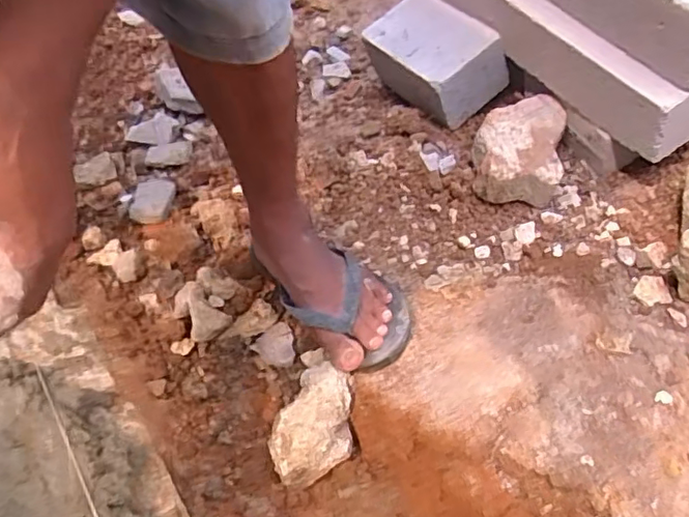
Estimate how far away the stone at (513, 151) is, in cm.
81.5
